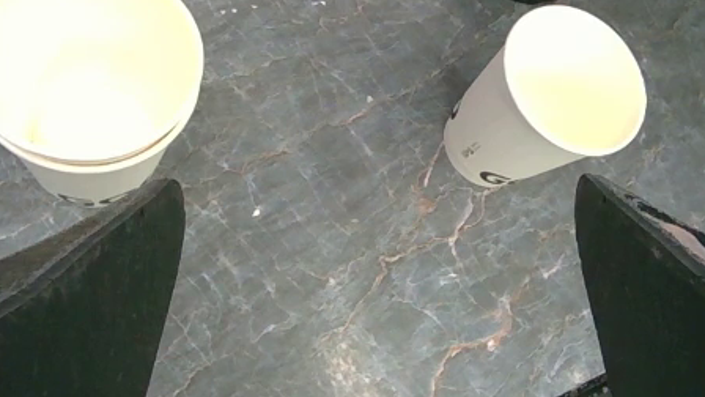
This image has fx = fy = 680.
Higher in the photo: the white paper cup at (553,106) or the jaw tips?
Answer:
The white paper cup at (553,106)
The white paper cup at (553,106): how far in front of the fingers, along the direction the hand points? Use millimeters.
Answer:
154 millimeters
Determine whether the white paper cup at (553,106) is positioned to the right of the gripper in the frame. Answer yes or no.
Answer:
Yes
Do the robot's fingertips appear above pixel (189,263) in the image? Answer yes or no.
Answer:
Yes
